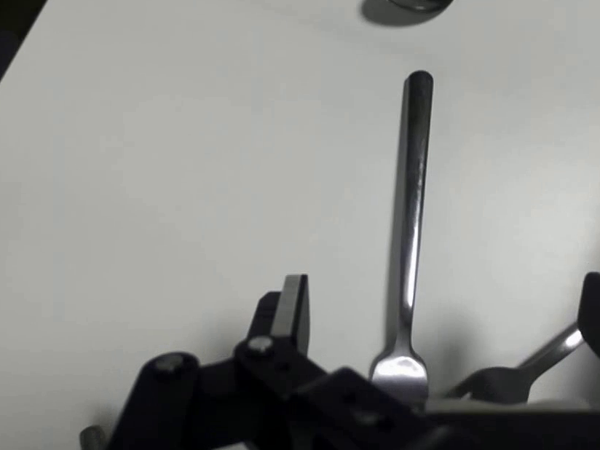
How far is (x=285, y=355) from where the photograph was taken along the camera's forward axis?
0.11 metres

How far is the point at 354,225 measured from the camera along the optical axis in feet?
0.75

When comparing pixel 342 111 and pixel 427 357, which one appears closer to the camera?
pixel 427 357

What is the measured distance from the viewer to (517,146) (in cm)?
22.7

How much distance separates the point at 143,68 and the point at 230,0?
0.06 m

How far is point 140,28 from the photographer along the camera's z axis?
26.5cm

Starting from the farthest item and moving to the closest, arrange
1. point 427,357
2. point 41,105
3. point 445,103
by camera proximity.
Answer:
1. point 41,105
2. point 445,103
3. point 427,357

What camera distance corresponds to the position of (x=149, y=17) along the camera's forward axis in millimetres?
265

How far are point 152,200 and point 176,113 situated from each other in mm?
45

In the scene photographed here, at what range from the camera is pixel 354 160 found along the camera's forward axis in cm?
23.6

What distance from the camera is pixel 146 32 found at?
0.866 ft

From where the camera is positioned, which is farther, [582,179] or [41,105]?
[41,105]

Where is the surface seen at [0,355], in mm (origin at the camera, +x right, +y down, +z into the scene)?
(-135, 59, 239)

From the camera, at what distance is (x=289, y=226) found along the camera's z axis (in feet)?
0.77

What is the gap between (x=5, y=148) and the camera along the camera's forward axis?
0.855 ft

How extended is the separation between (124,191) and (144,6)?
99 mm

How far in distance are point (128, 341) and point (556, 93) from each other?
0.23 m

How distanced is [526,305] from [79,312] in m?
0.20

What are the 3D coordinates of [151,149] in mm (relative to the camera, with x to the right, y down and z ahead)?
(-71, -36, 250)

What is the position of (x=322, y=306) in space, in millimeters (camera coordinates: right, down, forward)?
(11, 37, 224)

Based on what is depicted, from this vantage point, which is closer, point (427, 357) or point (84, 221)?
point (427, 357)

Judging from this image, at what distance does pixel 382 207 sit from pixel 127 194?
0.398ft

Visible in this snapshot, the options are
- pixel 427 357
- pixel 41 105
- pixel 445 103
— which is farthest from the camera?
pixel 41 105
